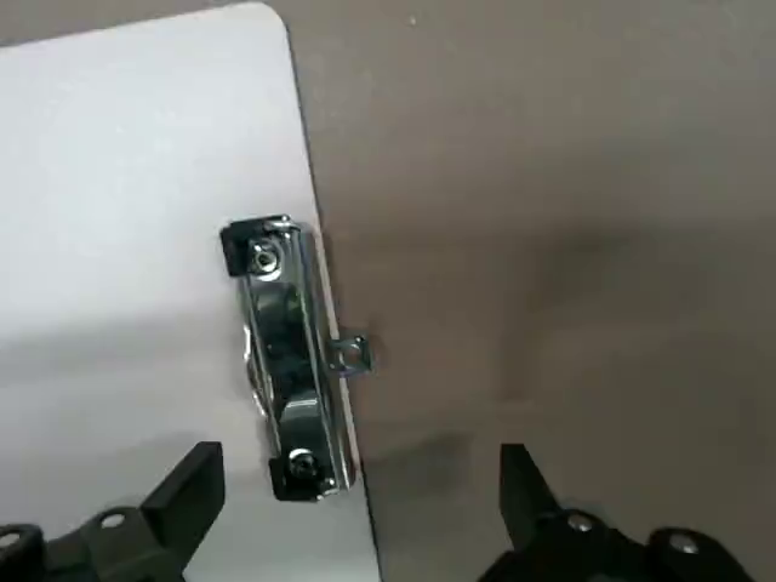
With the gripper as reference, the metal clip sits to the left.
The distance from the camera to the metal clip comes out to 15 cm.
Measured in the wrist cam image, the metal clip's vertical distance from the end effector's aim line is 3 cm up.
